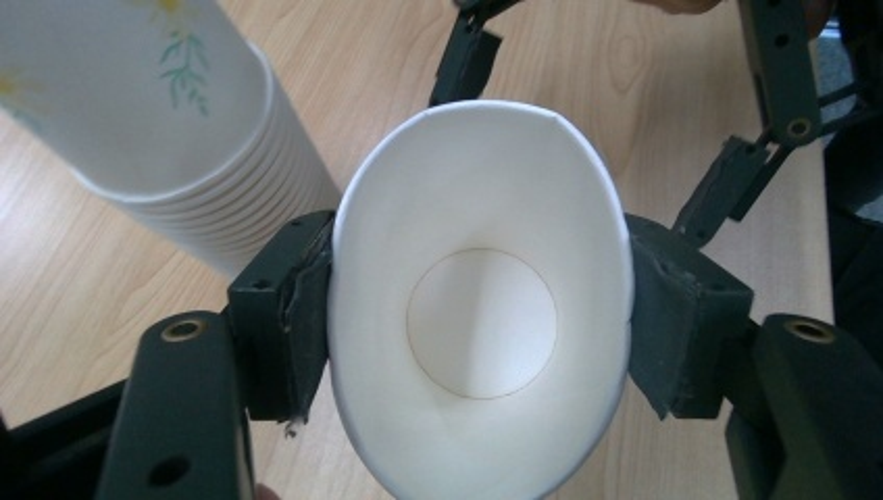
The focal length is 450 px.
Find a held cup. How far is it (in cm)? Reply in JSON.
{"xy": [480, 313], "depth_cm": 13.2}
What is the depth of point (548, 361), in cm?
12.3
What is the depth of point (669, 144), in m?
0.24
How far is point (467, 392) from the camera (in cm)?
12.6
